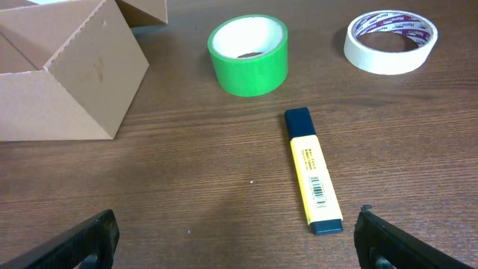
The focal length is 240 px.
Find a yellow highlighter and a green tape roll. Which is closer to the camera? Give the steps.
Yellow highlighter: pixel (321, 202), depth ~ 18.5 cm
Green tape roll: pixel (248, 41), depth ~ 30.9 cm
Comparison: 18.5 < 30.9
Closer to the camera: yellow highlighter
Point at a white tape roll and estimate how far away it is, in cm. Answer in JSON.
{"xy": [402, 22], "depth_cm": 29.2}
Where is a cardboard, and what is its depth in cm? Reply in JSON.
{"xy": [73, 64], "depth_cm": 22.4}
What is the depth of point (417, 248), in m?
0.065
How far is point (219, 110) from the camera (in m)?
0.279
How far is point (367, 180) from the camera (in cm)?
20.3
